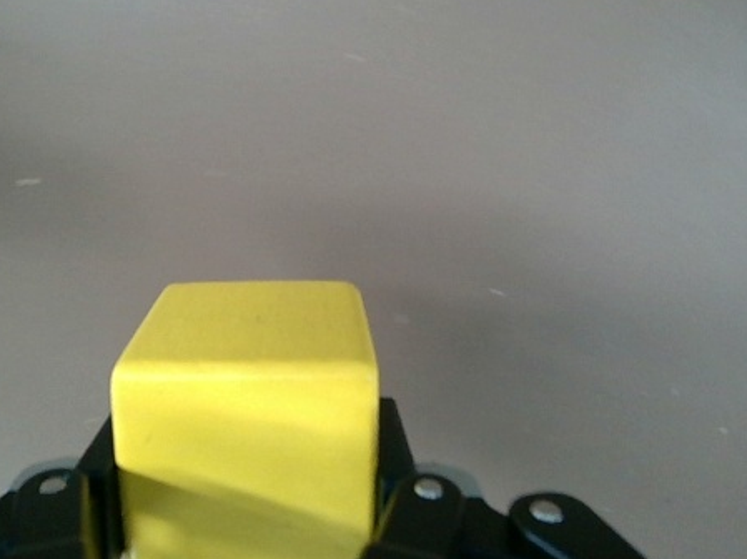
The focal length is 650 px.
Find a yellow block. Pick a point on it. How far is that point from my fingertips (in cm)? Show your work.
Where the fingertips would meet: at (262, 431), depth ≈ 16.4 cm
Yellow block: at (247, 381), depth ≈ 12.1 cm
Forward = object depth − fingertip depth = 12.1 − 16.4 = -4.3 cm
Right of the fingertips ≈ 0.0 cm
Down from the fingertips ≈ -2.5 cm
Distance = √(forward² + right² + down²) = √((-4.3)² + 0.0² + (-2.5)²) = 5.0 cm
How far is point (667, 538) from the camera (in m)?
0.376
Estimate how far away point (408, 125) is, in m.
0.335
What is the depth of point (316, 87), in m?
0.334
